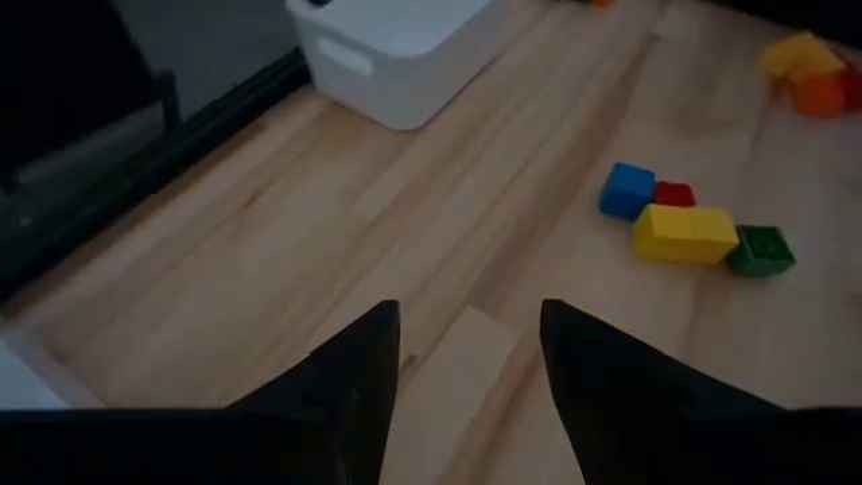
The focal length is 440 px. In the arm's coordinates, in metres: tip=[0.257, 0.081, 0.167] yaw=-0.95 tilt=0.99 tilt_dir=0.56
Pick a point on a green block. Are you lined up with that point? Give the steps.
Green block: at (761, 256)
Where the gripper would land, going straight down: (426, 458)
Gap right in the picture ≈ 0.236 m
Gap up in the picture ≈ 0.127 m
Picture right, in the arm's axes = (cos(yaw), sin(yaw)) = (cos(-0.95), sin(-0.95)) = (0.582, -0.813)
Picture up, in the arm's axes = (-sin(yaw), cos(yaw)) = (0.813, 0.582)
Move = gap right × picture right + gap up × picture up = 0.236 × (0.582, -0.813) + 0.127 × (0.813, 0.582) = (0.241, -0.118) m
New position = tip + move = (0.257, 0.081) + (0.241, -0.118) = (0.498, -0.037) m
Length of the move = √(0.241² + (-0.118)²) = 0.268 m
Lined up (within 0.02 m)? 0.268 ≥ 0.02, so no
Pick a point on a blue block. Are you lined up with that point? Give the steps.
Blue block: at (629, 186)
Where the gripper would land, going straight down: (426, 458)
Gap right in the picture ≈ 0.150 m
Gap up in the picture ≈ 0.183 m
Picture right, in the arm's axes = (cos(yaw), sin(yaw)) = (cos(-0.95), sin(-0.95)) = (0.582, -0.813)
Picture up, in the arm's axes = (-sin(yaw), cos(yaw)) = (0.813, 0.582)
Move = gap right × picture right + gap up × picture up = 0.150 × (0.582, -0.813) + 0.183 × (0.813, 0.582) = (0.236, -0.015) m
New position = tip + move = (0.257, 0.081) + (0.236, -0.015) = (0.493, 0.066) m
Length of the move = √(0.236² + (-0.015)²) = 0.236 m
Lined up (within 0.02 m)? 0.236 ≥ 0.02, so no
